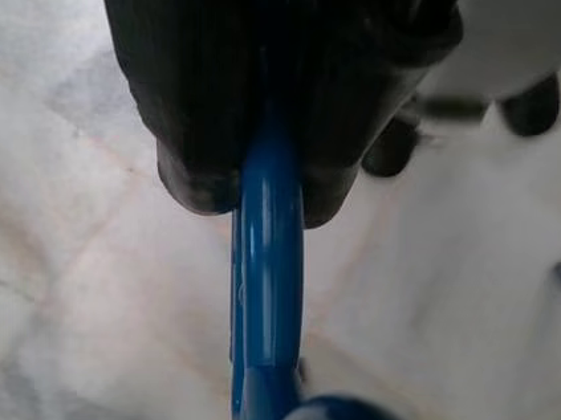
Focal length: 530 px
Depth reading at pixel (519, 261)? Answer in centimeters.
~62.5 cm
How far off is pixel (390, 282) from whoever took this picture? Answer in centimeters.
~61.9 cm
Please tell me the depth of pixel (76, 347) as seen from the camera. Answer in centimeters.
~61.0 cm
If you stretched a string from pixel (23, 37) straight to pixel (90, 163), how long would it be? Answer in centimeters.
~16.5 cm
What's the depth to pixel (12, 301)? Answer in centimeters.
~60.9 cm
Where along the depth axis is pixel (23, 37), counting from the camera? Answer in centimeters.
~61.1 cm
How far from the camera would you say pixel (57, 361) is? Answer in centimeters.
~60.9 cm
